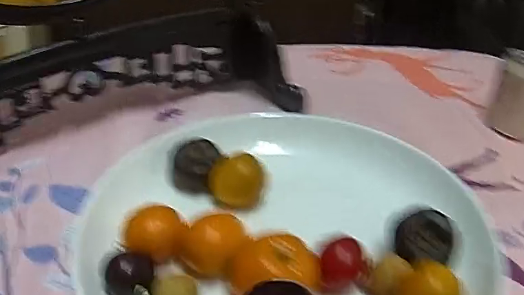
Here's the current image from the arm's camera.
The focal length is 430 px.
If the white plate at [420, 186] were pushed to the left in the image, would it end up nearer the photo's centre?
=> yes
Would the part of the white plate at [420, 186] survive a crop that discards the right half of the image?
=> no
Would it be wrong to say the red tomato at [342, 259] is in the left half of the picture?
=> yes
